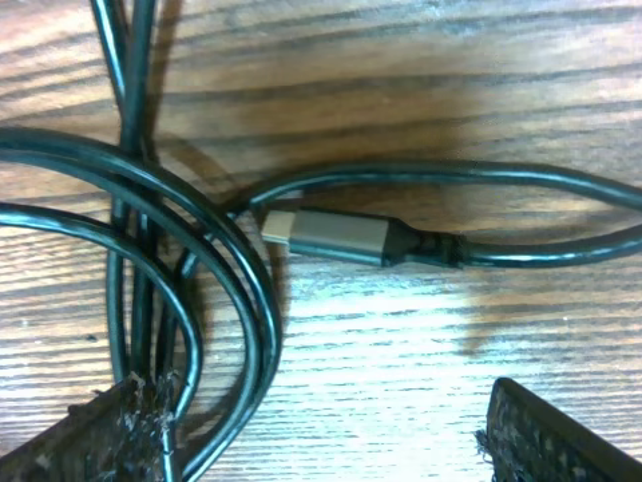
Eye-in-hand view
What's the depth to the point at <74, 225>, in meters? roughly 0.100 meters
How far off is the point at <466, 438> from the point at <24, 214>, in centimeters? roughly 12.5 centimeters
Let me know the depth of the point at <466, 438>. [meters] roughly 0.119 meters
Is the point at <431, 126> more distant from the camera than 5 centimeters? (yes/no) yes
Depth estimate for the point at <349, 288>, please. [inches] roughly 4.2 inches
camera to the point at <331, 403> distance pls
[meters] roughly 0.120 meters
